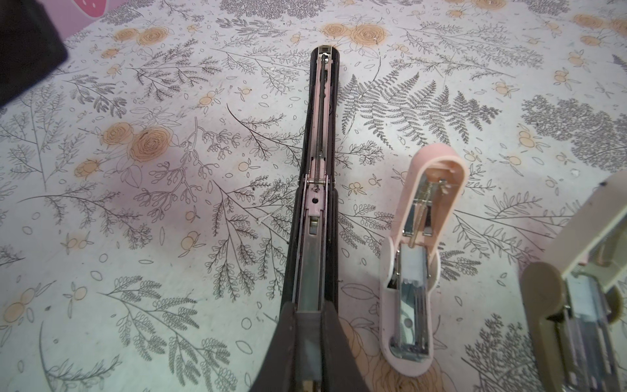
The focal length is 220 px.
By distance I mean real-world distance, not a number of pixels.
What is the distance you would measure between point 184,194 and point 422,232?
0.576ft

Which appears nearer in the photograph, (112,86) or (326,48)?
(326,48)

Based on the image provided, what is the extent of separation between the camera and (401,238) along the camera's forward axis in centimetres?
12.8

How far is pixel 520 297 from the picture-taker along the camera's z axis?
0.440ft

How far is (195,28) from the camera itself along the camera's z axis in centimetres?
29.4

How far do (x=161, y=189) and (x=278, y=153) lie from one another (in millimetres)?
100

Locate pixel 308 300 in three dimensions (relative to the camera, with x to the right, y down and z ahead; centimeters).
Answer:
(-0.1, 5.4, 11.5)

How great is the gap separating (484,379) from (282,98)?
0.243 m

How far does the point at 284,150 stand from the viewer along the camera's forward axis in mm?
194

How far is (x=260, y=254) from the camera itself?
0.154 meters

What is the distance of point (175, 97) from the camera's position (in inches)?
9.18

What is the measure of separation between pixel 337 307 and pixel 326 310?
5.2cm

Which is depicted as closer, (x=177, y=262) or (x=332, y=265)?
(x=332, y=265)

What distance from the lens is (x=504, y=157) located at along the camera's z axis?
0.179 m

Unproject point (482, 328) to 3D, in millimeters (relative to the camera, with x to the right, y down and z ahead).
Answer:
(101, 75, 128)

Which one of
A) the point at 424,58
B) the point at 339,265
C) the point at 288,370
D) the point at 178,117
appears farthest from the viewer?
the point at 424,58

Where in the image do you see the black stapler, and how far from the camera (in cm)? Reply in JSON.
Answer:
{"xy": [320, 136], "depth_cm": 16.6}

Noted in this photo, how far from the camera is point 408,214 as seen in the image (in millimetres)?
118
